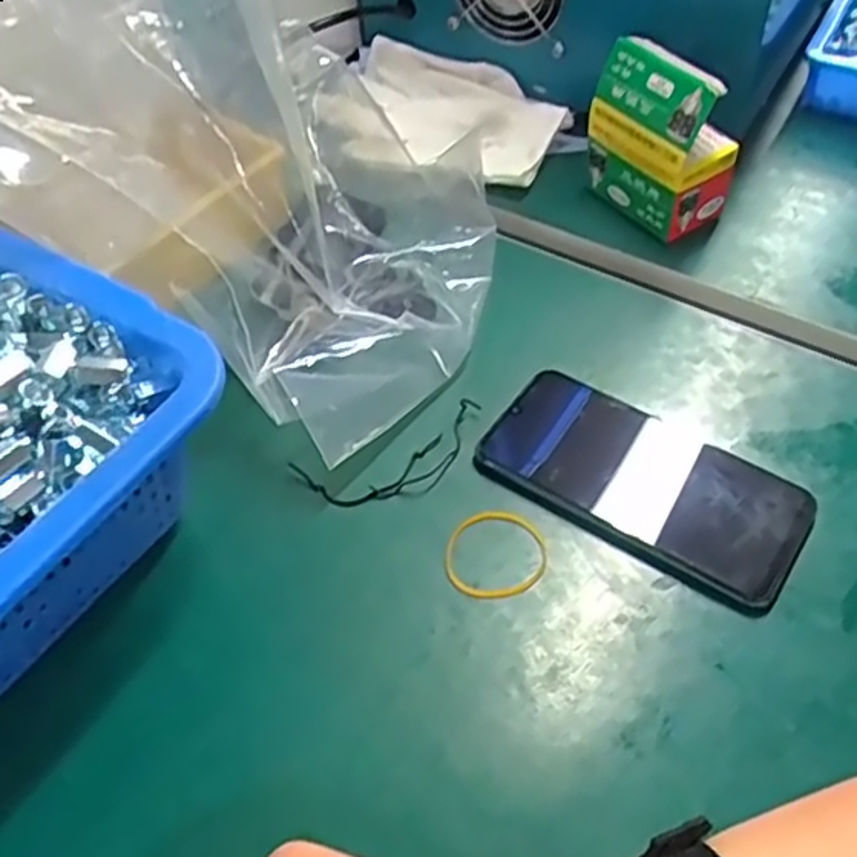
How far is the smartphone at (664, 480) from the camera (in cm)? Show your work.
Edge pixels: (500, 416), (795, 563)
Real size parallel to the image plane ≈ 15.9 cm
Size in the image = √((795 − 500)² + (563 − 416)²) = 330 px
Focal length ≈ 880 px
Distance from the camera = focal length × real size / size in the image = 880 × 15.9 / 330 = 42.4 cm
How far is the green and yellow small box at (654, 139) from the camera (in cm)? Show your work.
Edge pixels: (664, 47), (664, 242)
Real size parallel to the image plane ≈ 12.0 cm
Size in the image = 242 − 47 = 195 px
Distance from the camera = focal length × real size / size in the image = 880 × 12.0 / 195 = 54.2 cm
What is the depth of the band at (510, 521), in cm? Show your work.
Edge pixels: (444, 555), (548, 555)
Real size parallel to the image plane ≈ 4.8 cm
Size in the image = 548 − 444 = 104 px
Distance from the camera = focal length × real size / size in the image = 880 × 4.8 / 104 = 40.6 cm
